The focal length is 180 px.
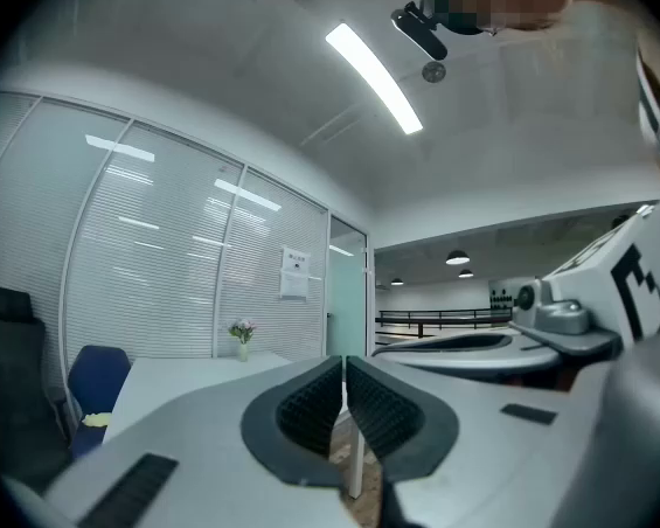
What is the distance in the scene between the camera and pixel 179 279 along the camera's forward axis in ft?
3.312

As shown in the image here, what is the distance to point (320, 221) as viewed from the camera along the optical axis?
2098 millimetres

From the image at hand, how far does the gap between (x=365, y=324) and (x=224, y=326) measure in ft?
6.282

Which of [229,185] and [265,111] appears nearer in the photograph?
[229,185]

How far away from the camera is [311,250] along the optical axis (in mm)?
1921

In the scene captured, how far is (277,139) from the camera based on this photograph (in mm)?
1778

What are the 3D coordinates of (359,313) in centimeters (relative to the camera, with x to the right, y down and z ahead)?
(42.0, 72.3, 245.2)

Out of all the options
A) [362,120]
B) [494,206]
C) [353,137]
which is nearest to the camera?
[494,206]

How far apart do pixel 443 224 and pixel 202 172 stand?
2775mm

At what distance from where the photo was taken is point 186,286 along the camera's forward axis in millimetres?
1039

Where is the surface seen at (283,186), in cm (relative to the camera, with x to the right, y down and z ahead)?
(-50.1, -82.7, 175.9)

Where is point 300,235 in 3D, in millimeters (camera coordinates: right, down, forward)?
(-313, -306, 1850)

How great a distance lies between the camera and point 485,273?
408.1 cm

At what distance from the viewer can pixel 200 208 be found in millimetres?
1167

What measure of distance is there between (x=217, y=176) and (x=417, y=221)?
100.19 inches

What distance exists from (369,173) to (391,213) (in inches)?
38.07

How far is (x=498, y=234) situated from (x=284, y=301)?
19.739 ft

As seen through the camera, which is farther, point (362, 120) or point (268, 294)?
point (362, 120)

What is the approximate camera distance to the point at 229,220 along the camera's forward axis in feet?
4.349

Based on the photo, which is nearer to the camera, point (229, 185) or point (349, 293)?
point (229, 185)

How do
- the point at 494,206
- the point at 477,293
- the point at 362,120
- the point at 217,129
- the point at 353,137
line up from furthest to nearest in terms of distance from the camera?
the point at 477,293, the point at 353,137, the point at 362,120, the point at 494,206, the point at 217,129

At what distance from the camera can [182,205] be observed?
1.069 m

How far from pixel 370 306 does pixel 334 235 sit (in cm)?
120.2
